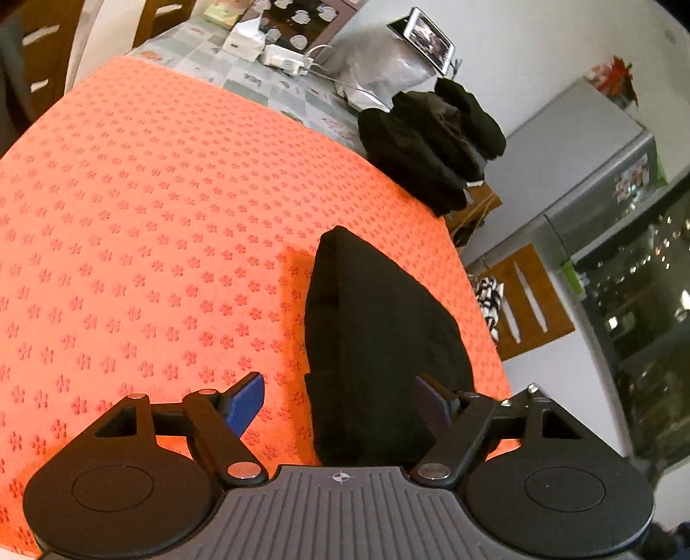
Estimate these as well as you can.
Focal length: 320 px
what is distance of the spot at pixel [260, 111] to the camera
[cm] Number only.
48.4
what is distance of the spot at pixel [305, 280] to the camera
[cm] Number only.
33.4
what is distance of the spot at pixel [144, 420] to the camera
[cm] Number only.
7.1
what is distance of the spot at pixel [566, 133] to the camera
[cm] Number only.
112.0
